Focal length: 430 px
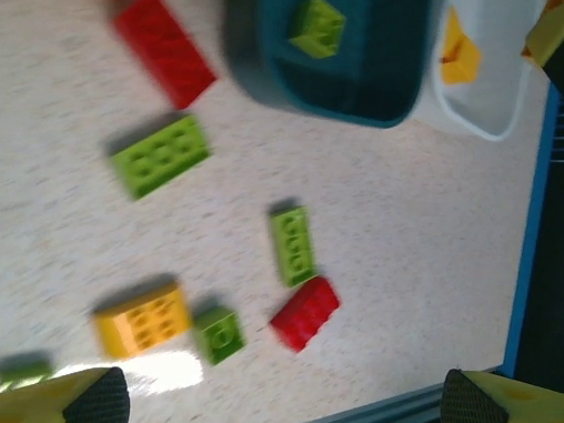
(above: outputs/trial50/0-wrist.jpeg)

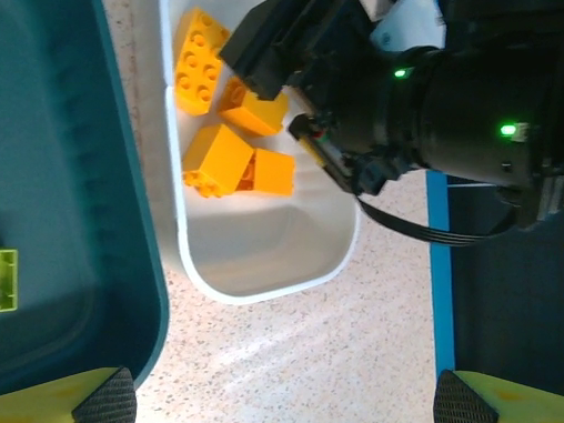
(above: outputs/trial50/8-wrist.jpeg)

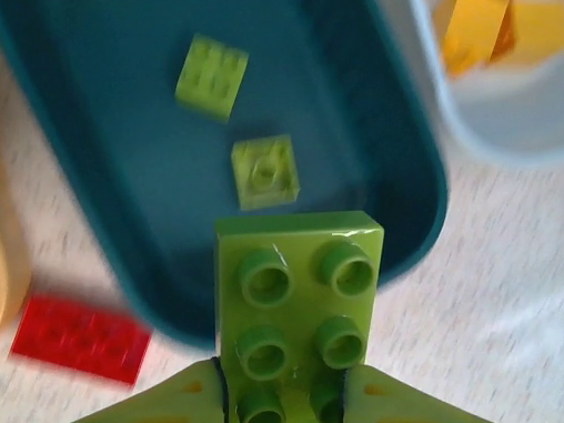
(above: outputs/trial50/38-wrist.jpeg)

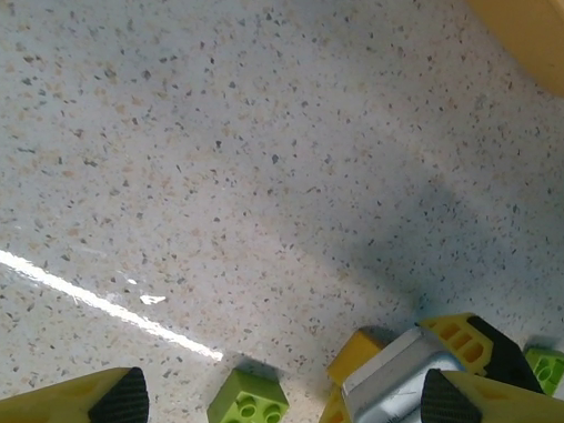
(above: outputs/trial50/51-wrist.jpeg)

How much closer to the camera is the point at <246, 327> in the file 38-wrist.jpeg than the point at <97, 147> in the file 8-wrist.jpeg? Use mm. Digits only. 159
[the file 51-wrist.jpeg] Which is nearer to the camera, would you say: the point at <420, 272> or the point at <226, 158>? point at <226, 158>
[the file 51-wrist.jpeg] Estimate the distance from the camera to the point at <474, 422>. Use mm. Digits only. 68
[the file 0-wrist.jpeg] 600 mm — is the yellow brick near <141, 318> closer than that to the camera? yes
